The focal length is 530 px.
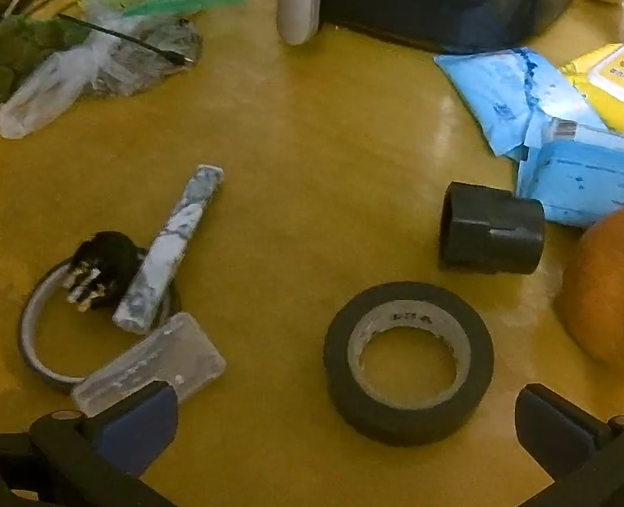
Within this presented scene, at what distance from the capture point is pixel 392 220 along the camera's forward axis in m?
0.291

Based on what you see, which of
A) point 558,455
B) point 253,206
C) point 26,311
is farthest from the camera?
point 253,206

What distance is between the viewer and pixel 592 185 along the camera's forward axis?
0.254 meters

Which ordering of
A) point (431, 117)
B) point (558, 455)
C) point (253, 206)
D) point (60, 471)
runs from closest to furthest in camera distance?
point (60, 471) < point (558, 455) < point (253, 206) < point (431, 117)

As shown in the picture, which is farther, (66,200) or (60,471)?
(66,200)

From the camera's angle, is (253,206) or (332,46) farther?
(332,46)

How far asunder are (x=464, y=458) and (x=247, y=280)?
13.7 cm

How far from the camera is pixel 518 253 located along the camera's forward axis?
238mm

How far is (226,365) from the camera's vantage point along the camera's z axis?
243 millimetres

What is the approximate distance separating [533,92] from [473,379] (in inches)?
8.23

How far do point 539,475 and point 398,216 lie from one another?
6.11 inches

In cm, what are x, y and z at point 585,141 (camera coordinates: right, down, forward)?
(15.2, -6.3, 26.8)

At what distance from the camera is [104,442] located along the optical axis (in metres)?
0.096

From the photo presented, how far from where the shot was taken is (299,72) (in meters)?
0.388

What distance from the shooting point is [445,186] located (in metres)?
0.304

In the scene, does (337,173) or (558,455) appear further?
(337,173)

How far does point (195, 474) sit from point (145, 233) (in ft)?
0.467

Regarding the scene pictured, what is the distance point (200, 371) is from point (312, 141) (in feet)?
0.555

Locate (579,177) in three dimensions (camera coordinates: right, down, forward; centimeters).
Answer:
(14.2, -4.1, 25.9)

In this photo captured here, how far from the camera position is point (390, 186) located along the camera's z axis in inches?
12.09

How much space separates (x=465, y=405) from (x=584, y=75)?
0.259 m

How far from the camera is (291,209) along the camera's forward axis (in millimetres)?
300

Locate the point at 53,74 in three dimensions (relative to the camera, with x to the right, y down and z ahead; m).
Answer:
(-0.209, -0.143, 0.378)
